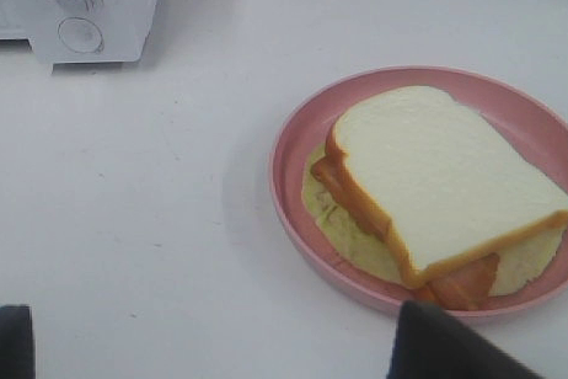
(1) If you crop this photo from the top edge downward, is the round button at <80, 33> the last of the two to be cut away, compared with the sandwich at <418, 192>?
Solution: no
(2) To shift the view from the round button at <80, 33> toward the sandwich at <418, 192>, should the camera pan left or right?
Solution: right
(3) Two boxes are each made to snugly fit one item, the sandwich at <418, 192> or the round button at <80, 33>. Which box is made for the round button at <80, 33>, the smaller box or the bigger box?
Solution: the smaller box
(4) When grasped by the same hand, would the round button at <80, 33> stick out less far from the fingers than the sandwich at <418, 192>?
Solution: yes
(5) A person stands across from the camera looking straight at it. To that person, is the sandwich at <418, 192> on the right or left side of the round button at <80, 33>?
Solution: left
